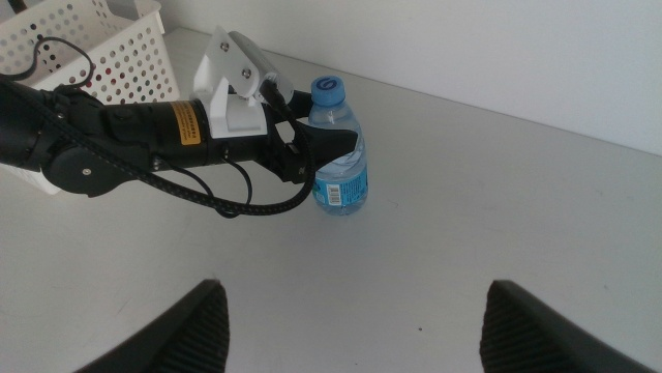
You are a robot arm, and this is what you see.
> Suppose the basket at pixel (122, 45) and a cup placed at the exact middle of the image trade positions. Which way does the cup travel, left or right?
Left.
> Moving the basket at pixel (122, 45) away from the photo's centre by pushing: which side is the pusher on, left or right?
Right.
